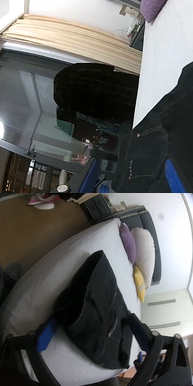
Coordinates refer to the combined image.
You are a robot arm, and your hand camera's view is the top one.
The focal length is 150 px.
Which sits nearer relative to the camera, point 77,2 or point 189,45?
point 189,45

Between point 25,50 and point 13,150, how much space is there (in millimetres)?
1280

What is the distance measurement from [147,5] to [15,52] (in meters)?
1.833

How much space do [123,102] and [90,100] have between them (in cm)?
29.0

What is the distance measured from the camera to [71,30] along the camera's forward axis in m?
1.886

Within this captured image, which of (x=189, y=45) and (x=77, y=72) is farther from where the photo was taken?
(x=77, y=72)

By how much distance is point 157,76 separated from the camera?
0.387 m

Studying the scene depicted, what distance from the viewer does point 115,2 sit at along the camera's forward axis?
5.846ft

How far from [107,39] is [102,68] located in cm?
71.3

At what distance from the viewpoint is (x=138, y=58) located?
1866 millimetres

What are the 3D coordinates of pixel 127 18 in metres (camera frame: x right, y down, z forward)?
(0.381, -1.176, 1.939)

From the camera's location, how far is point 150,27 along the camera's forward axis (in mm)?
742

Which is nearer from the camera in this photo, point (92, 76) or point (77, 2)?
point (92, 76)

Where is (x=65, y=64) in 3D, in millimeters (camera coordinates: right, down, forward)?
(-411, -423, 1850)

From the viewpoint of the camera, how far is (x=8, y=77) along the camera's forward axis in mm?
1822

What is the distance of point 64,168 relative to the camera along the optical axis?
119.8 cm

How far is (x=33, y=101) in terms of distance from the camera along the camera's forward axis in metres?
1.931
